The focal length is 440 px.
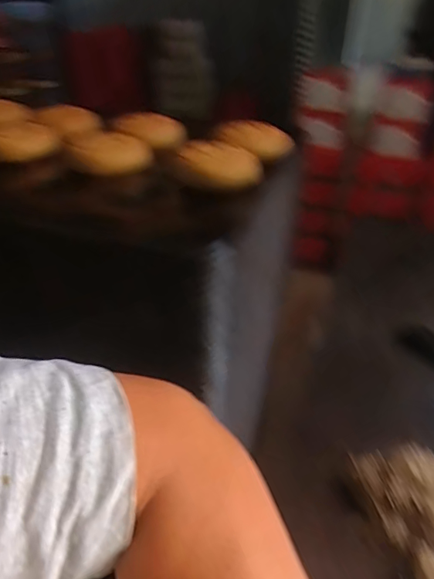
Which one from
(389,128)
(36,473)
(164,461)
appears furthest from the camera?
(389,128)

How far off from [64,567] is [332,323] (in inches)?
39.62

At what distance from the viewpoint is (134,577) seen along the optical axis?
0.169 meters

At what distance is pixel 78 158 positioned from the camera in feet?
1.862

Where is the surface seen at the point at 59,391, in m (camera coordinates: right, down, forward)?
(-0.066, 0.042, 0.182)

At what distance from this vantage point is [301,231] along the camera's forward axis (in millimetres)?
2294

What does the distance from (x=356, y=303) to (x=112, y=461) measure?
1.041 m

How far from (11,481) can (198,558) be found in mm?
75

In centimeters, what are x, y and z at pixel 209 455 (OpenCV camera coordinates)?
(-0.3, 7.4, 19.5)

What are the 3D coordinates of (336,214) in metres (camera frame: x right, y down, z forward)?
(0.624, -0.394, 2.293)

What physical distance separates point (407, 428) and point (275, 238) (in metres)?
0.550

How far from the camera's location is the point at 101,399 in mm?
188

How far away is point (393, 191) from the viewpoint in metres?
2.300

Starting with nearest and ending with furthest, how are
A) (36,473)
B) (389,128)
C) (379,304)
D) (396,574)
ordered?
(36,473) → (396,574) → (379,304) → (389,128)

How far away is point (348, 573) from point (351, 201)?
6.343ft

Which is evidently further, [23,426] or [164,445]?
[164,445]

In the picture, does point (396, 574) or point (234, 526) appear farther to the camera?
point (396, 574)

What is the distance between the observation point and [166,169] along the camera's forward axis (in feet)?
1.753

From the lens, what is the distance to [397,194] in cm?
231.3

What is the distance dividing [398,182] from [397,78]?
49.7cm

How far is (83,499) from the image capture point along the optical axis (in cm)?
16.3

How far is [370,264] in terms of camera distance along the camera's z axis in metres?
1.235

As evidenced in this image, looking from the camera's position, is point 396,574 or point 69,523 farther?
point 396,574
